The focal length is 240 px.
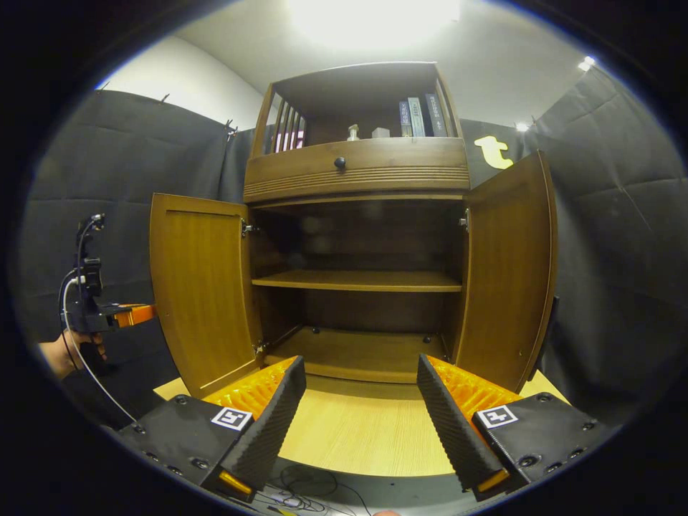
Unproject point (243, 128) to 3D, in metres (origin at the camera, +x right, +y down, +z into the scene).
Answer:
(-0.690, -0.978, 1.209)

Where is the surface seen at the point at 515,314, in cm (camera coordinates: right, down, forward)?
(20.1, 7.6, 20.9)

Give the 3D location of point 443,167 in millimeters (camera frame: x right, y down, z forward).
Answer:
(204, -218, 418)

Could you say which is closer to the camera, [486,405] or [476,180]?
[486,405]

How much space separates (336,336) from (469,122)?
145.7 cm

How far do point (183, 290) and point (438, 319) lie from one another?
821 millimetres

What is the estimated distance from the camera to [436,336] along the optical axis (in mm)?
767

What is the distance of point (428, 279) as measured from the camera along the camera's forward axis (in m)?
0.559

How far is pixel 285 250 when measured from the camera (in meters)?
0.758

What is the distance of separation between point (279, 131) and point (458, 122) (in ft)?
1.975

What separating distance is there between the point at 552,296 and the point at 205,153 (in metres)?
1.529

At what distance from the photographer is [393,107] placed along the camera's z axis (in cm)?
70.7

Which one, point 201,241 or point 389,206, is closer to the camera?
point 201,241

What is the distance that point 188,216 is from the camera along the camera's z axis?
14.90 inches

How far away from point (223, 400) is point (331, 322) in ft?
2.846

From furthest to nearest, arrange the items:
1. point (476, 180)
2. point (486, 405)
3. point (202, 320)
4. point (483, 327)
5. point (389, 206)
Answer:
point (476, 180) → point (389, 206) → point (202, 320) → point (483, 327) → point (486, 405)

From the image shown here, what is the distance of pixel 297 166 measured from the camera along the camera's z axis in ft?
1.651

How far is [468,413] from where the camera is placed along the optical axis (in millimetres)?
64

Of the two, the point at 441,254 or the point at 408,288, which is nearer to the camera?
the point at 408,288

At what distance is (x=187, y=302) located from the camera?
0.375 m

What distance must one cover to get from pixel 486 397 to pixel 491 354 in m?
0.253

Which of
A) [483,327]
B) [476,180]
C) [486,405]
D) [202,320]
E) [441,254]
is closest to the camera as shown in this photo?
[486,405]

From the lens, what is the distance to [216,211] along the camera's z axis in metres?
0.443
